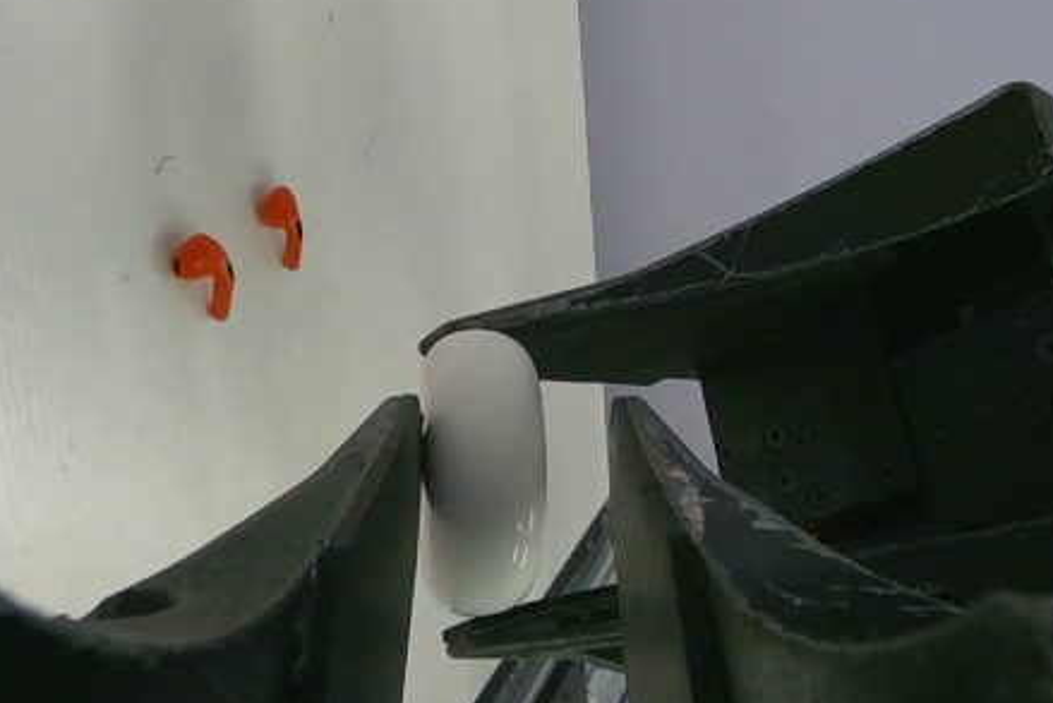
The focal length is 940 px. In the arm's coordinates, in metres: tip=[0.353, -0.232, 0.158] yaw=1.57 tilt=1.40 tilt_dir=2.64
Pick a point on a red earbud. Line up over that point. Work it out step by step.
Red earbud: pixel (202, 255)
Going straight down, the gripper lands at: (497, 409)
Offset right in the picture ≈ 0.096 m, ignoring height (the point only appears left of the landing spot because of the viewpoint)
Offset up in the picture ≈ 0.055 m
Picture right, in the arm's axes = (cos(yaw), sin(yaw)) = (cos(1.57), sin(1.57)) = (0.001, 1.000)
Picture up, in the arm's axes = (-sin(yaw), cos(yaw)) = (-1.000, 0.001)
Move = offset right * picture right + offset up * picture up = 0.096 * (0.001, 1.000) + 0.055 * (-1.000, 0.001) = (-0.055, 0.096) m
Goal = tip + move = (0.353, -0.232) + (-0.055, 0.096) = (0.298, -0.136) m
Distance to move = sqrt((-0.055)^2 + 0.096^2) = 0.111 m
Lined up before the move (within 0.02 m)? 0.111 >= 0.02, so no
